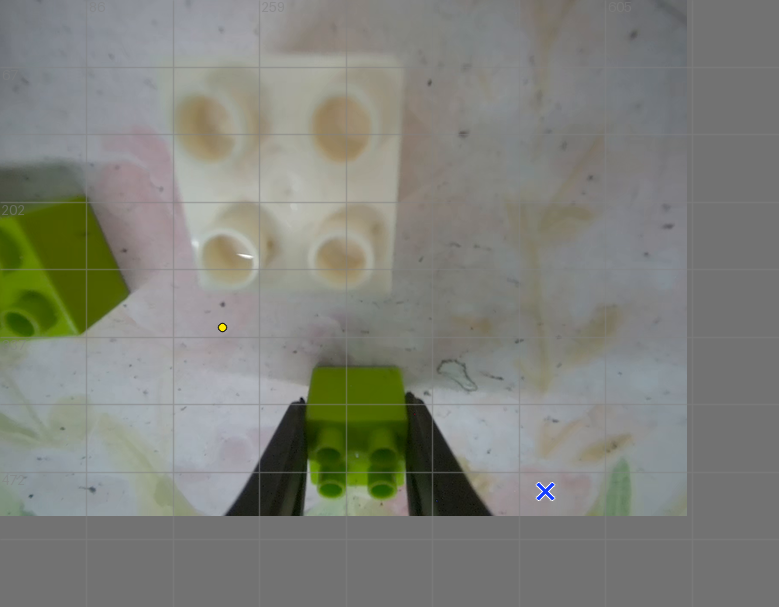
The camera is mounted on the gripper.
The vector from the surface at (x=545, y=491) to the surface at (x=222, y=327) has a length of 6 inches.
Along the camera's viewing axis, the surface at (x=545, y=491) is 5 inches out.
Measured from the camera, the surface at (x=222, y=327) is 4 inches away.
